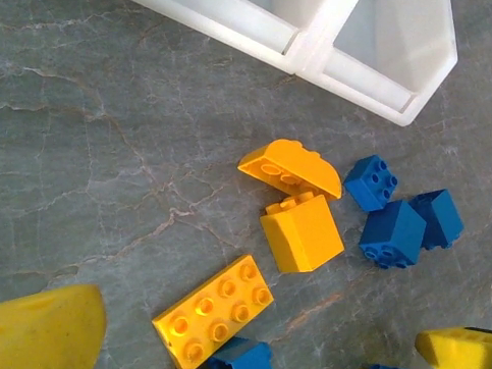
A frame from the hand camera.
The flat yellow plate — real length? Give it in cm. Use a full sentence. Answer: At full length, the flat yellow plate measures close to 6.4 cm.
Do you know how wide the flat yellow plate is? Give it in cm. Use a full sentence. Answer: The flat yellow plate is approximately 3.3 cm in width.
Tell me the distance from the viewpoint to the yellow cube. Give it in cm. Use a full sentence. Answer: The scene depth at the yellow cube is 23.7 cm.
